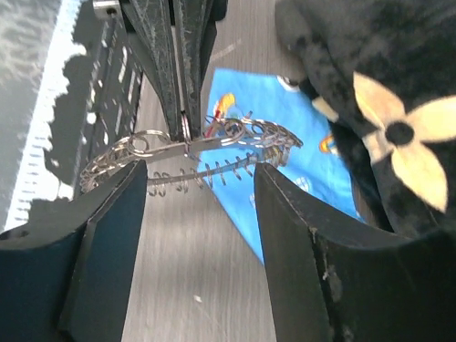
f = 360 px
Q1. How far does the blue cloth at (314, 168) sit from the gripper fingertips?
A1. 0.324 m

